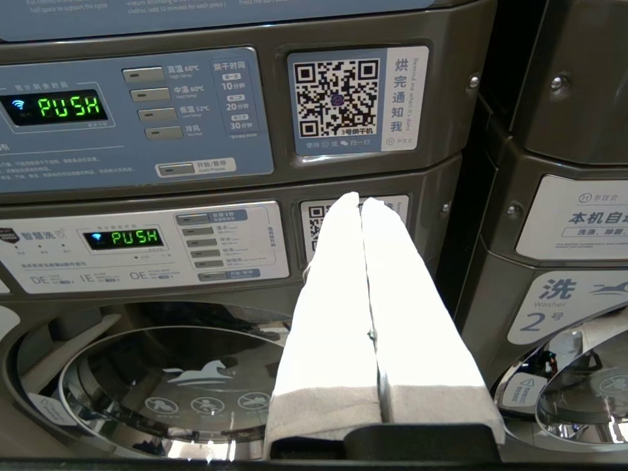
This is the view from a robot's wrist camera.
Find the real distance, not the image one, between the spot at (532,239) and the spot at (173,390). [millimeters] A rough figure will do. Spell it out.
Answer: Five hundred forty-seven millimetres.
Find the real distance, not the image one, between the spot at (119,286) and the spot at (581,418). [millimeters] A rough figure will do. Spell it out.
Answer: Eight hundred millimetres.
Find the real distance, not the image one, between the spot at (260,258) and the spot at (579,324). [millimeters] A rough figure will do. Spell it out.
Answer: Four hundred ten millimetres.
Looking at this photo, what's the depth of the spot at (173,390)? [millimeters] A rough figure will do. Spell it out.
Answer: Six hundred fifty-seven millimetres.
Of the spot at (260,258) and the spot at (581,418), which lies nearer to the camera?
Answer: The spot at (260,258).
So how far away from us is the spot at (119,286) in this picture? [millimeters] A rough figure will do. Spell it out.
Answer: Four hundred forty-seven millimetres.
